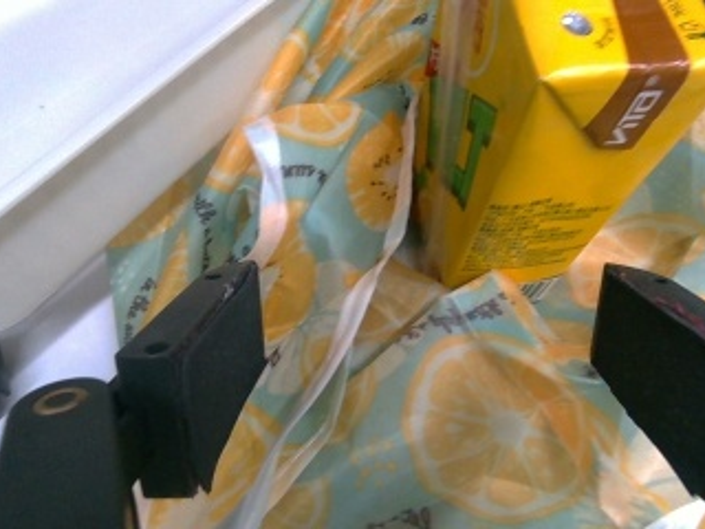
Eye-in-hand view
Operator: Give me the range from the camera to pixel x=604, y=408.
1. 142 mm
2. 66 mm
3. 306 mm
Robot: 1
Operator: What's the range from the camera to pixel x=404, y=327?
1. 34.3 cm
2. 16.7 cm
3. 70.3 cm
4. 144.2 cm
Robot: 2
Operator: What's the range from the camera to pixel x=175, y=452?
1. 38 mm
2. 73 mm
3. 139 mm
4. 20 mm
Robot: 2
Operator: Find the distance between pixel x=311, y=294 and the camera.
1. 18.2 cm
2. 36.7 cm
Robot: 1
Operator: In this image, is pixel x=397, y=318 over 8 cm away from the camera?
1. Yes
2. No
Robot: 1
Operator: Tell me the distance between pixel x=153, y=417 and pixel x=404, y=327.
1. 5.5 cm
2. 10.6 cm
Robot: 2
